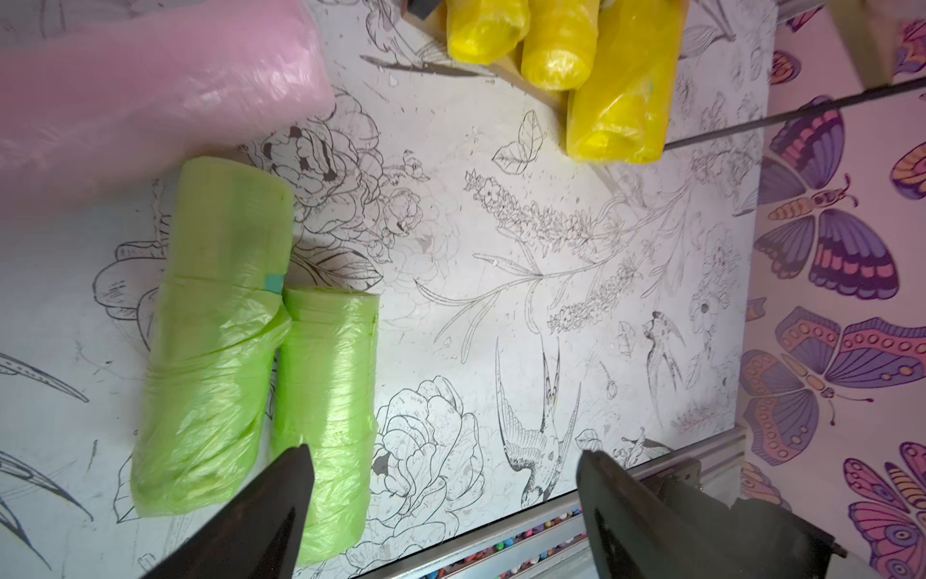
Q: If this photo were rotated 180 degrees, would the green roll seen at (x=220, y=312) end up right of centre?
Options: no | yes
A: yes
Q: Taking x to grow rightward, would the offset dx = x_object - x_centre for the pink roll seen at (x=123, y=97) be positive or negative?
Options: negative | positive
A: negative
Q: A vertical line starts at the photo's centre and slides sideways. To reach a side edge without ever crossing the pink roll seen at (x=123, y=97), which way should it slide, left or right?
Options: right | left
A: right
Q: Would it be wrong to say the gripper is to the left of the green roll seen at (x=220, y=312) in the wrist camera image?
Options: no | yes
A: yes
